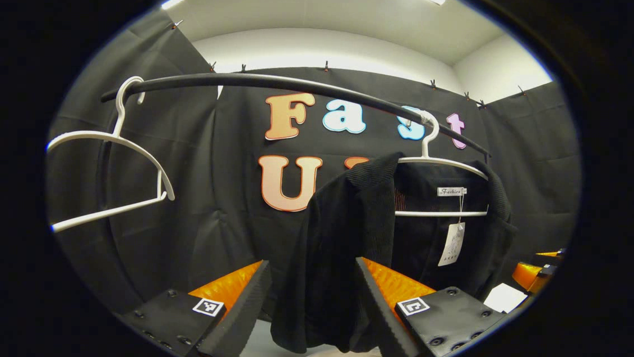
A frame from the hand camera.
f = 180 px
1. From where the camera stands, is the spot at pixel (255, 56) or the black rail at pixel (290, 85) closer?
The black rail at pixel (290, 85).
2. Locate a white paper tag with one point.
(452, 245)
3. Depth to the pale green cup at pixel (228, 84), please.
The camera can't see the pale green cup from here.
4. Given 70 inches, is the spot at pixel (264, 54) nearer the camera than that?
Yes.
